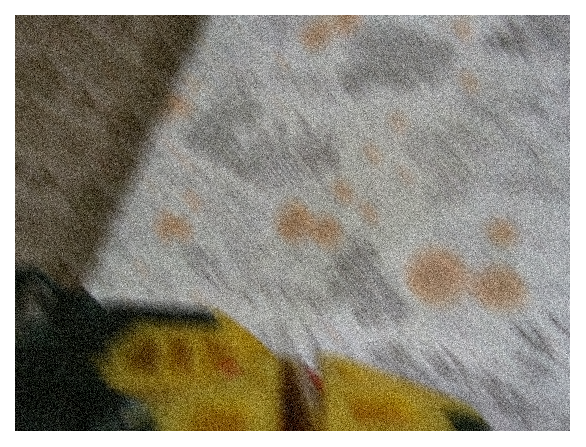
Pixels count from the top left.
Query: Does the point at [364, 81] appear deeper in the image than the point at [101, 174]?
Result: No
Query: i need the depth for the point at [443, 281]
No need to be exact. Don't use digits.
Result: Twenty-six centimetres
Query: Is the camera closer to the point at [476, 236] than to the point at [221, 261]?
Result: Yes
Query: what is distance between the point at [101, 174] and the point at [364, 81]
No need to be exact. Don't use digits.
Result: Forty-nine centimetres
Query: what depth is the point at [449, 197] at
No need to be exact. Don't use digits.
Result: Twenty-eight centimetres
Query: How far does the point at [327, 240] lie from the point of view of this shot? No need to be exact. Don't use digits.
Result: Thirty-four centimetres
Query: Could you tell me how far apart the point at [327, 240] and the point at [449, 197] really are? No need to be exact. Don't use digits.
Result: Eleven centimetres
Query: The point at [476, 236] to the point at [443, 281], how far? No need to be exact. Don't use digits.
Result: Four centimetres
